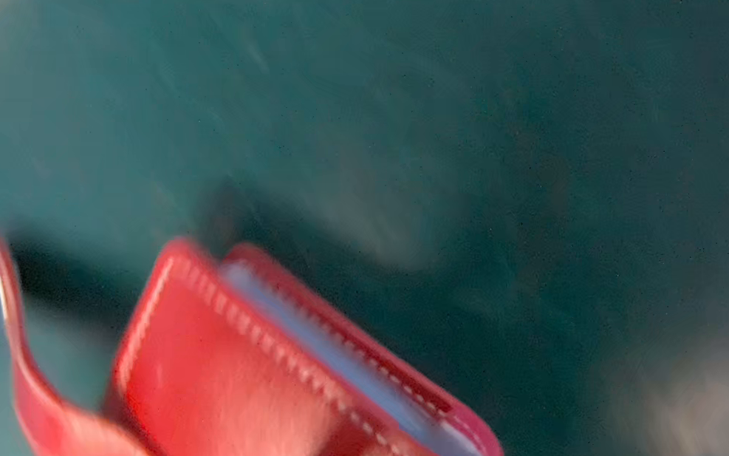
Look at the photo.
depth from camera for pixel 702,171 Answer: Looks like 3.3 inches.
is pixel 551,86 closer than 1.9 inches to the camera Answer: no
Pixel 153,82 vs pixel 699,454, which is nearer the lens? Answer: Closer: pixel 699,454
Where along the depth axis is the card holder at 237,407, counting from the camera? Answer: 3.6 inches, roughly.
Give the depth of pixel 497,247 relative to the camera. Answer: Looks like 3.8 inches.
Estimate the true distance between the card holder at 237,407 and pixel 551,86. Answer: They're about 3.1 inches apart.
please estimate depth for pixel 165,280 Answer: It's roughly 3.7 inches from the lens.
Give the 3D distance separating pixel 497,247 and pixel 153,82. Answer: My estimate is 3.2 inches.
